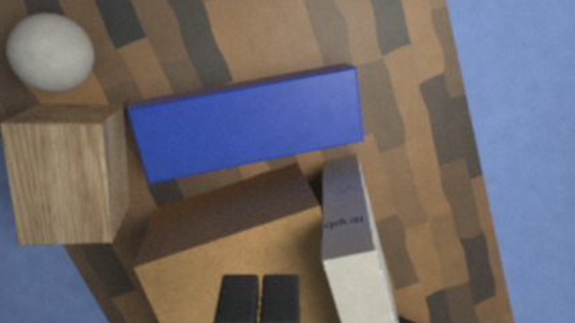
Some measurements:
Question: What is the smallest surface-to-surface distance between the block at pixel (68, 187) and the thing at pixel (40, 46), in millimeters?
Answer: 10 millimeters

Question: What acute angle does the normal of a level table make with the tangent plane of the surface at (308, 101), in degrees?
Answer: 90 deg

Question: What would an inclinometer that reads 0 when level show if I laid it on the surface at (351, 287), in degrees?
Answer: 13 deg

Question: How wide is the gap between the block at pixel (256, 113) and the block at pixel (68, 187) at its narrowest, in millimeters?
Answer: 7 millimeters

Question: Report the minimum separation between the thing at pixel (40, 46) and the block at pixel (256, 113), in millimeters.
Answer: 26 millimeters

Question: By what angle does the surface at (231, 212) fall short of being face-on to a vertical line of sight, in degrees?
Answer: 90 deg

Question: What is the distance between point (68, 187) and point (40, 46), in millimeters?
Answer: 69 millimeters

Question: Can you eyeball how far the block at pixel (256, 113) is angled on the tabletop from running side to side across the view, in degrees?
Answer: 9 deg

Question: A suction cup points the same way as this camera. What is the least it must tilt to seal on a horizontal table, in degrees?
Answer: 20 deg

